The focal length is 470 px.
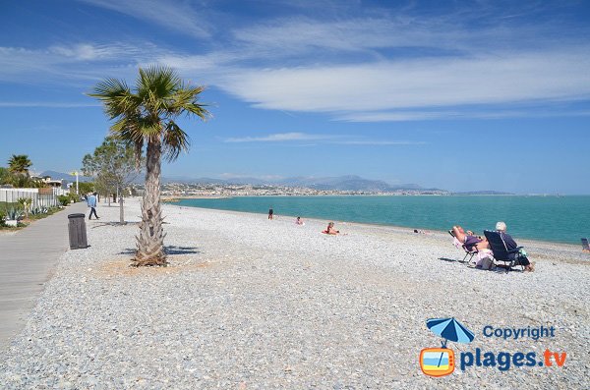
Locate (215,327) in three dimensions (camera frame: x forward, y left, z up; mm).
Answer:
(6000, 1008, -1690)

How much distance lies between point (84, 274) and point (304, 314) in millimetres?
5475

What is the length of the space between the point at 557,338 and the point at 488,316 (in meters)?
1.00

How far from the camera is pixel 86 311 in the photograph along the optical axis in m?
6.79

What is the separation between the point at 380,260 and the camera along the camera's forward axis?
507 inches

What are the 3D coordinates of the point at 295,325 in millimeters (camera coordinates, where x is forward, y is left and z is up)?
(6137, -6, -1703)

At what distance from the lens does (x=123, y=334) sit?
5.71m

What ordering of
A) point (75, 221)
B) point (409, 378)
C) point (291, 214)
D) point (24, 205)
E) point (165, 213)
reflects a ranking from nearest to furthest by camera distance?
point (409, 378), point (75, 221), point (24, 205), point (165, 213), point (291, 214)

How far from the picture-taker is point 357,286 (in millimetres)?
8742

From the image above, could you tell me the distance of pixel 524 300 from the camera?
26.3 ft

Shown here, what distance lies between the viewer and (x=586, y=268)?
14.6m

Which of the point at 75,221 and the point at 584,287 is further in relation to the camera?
the point at 75,221

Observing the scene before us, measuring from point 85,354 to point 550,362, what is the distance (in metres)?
5.00

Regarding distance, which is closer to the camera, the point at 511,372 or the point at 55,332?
the point at 511,372

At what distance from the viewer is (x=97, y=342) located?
5.42 m

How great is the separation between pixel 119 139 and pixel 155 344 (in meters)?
6.96

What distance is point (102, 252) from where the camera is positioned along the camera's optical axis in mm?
13414

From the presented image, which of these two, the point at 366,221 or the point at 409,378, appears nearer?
the point at 409,378

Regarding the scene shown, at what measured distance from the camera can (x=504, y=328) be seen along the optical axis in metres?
6.19

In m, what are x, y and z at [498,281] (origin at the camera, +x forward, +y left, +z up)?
(10.05, -4.33, -1.84)

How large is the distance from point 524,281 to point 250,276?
5.94 meters

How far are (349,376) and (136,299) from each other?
4323 mm

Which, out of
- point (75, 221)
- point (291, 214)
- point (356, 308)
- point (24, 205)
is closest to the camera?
point (356, 308)
